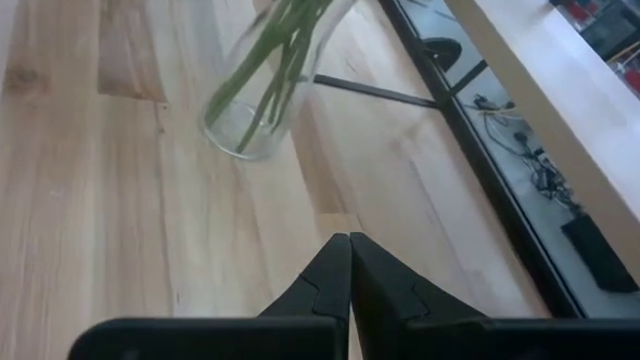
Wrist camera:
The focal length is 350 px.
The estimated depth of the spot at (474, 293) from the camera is 28.7 cm.
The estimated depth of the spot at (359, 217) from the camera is 26.7 cm.
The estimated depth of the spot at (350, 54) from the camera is 39.8 cm.
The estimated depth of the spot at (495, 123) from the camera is 281.1 cm.
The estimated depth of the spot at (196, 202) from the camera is 20.6 cm.
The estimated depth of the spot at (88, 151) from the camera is 19.0 cm.
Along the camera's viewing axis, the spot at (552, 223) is 238.9 cm out.
